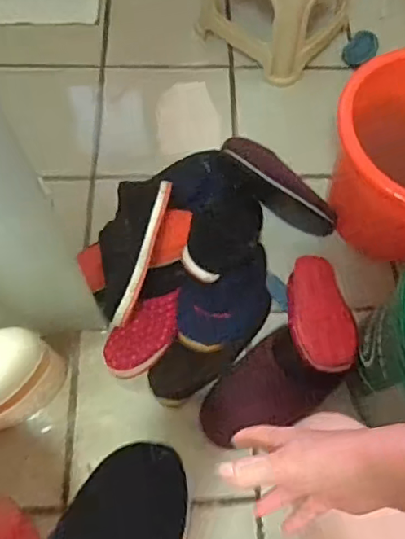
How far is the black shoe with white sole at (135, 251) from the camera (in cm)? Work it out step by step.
Opposite edges: (156, 178), (111, 328)
True size ≈ 25.7 cm
Size in the image = √((156 - 111)² + (328 - 178)²) = 157 px
Focal length ≈ 540 px
Distance from the camera = focal length · true size / size in the image = 540 · 25.7 / 157 = 88.4 cm
